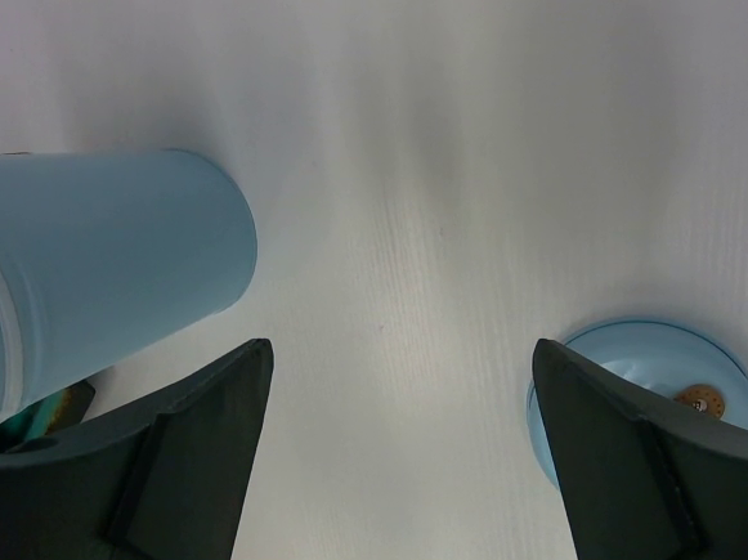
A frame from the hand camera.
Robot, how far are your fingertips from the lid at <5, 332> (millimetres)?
Close to 135mm.
